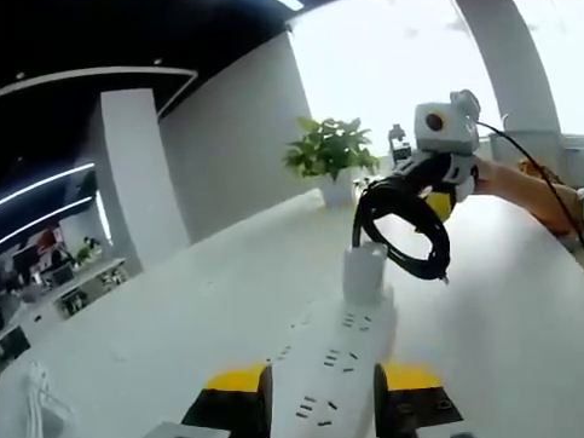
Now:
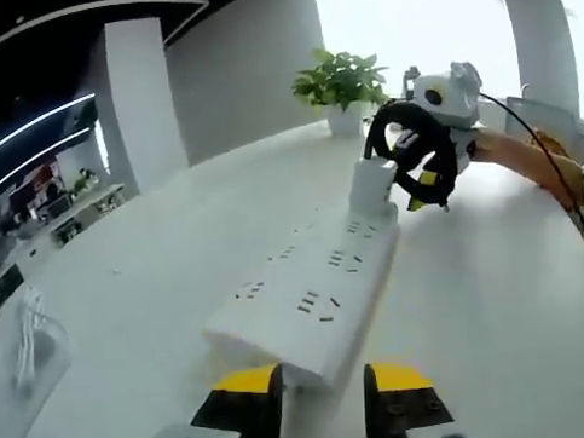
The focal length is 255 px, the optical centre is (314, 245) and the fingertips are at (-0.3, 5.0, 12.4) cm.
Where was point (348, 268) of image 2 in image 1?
[344, 367]
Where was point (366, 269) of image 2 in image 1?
[363, 365]
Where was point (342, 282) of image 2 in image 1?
[339, 383]
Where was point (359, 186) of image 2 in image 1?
[351, 277]
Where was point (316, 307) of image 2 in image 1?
[314, 413]
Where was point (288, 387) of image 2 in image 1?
out of view
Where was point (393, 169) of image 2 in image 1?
[384, 254]
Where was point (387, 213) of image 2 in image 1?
[383, 298]
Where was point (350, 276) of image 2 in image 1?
[346, 376]
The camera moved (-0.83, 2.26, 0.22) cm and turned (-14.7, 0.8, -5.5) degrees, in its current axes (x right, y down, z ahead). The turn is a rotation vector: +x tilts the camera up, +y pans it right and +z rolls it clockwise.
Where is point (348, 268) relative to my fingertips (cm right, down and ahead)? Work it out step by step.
Same point in image 1: (344, 367)
Lens distortion: too large to triangulate
Depth by eye ≈ 17.6 cm
Right of the camera = (x − centre x) × depth / focal length = (348 − 314) × 17.6 / 255 = 2.3 cm
Down from the camera = (y − centre y) × depth / focal length = (268 − 245) × 17.6 / 255 = 1.6 cm
Offset = (right, down, depth) − fingertips = (2.3, 1.6, 17.6) − (-0.3, 5.0, 12.4) = (2.6, -3.4, 5.2) cm
Between the fingers? no
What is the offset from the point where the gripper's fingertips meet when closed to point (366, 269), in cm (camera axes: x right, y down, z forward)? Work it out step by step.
Same point in image 1: (363, 365)
Lens distortion: too large to triangulate
Depth by eye ≈ 18.0 cm
Right of the camera = (x − centre x) × depth / focal length = (366 − 314) × 18.0 / 255 = 3.7 cm
Down from the camera = (y − centre y) × depth / focal length = (269 − 245) × 18.0 / 255 = 1.7 cm
Offset = (right, down, depth) − fingertips = (3.7, 1.7, 18.0) − (-0.3, 5.0, 12.4) = (4.0, -3.3, 5.6) cm
Between the fingers? no
